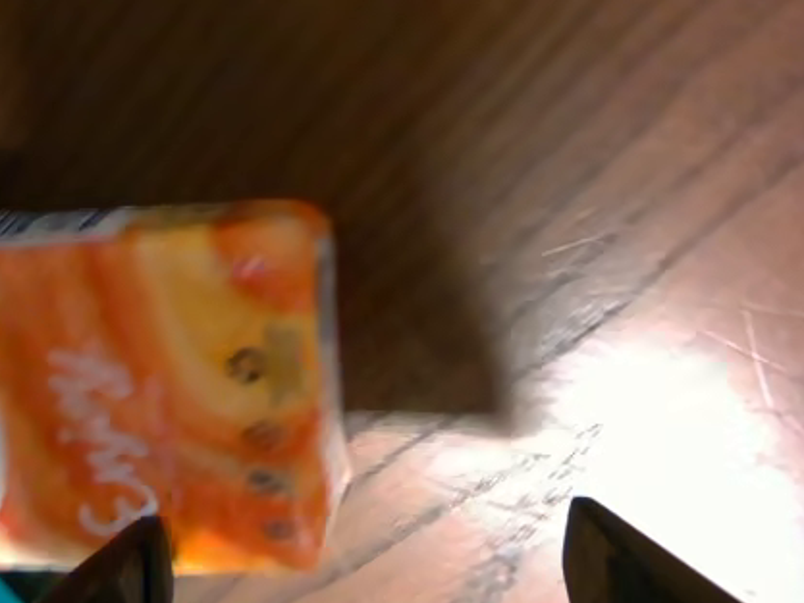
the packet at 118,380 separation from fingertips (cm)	4.4
